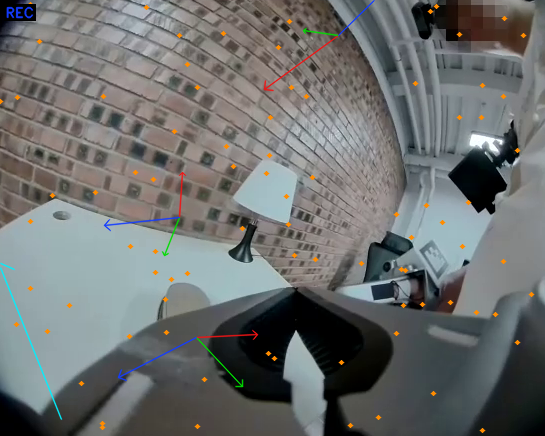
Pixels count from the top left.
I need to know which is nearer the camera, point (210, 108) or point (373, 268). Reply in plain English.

Of point (210, 108) and point (373, 268), the shallower in depth is point (210, 108).

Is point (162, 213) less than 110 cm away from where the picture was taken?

Yes.

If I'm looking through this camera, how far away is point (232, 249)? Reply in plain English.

In camera coordinates, point (232, 249) has a depth of 55.6 cm.

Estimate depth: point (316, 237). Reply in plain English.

From the viewpoint of this photo, point (316, 237) is 94.6 cm away.

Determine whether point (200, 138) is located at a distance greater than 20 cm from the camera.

Yes.

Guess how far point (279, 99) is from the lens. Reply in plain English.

The camera is separated from point (279, 99) by 52.8 cm.

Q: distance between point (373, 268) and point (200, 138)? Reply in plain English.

Measured point to point, point (373, 268) and point (200, 138) are 142.1 cm apart.

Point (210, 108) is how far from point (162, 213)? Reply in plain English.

The distance separating point (162, 213) and point (210, 108) is roughly 38.7 cm.

